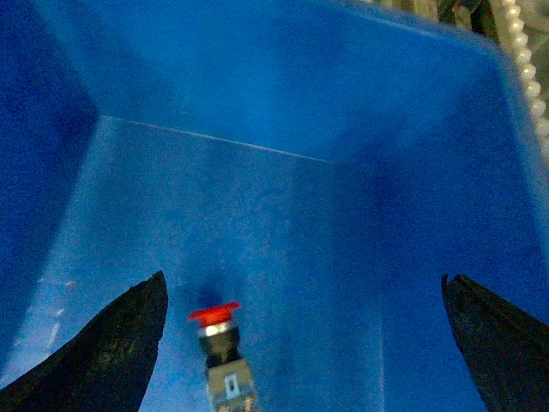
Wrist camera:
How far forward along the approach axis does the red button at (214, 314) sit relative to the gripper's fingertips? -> 9.7 cm in the pointing direction.
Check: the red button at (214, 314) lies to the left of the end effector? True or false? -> True.
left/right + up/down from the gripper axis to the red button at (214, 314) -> It's 5.2 cm to the left and 11.6 cm down in the gripper's frame.
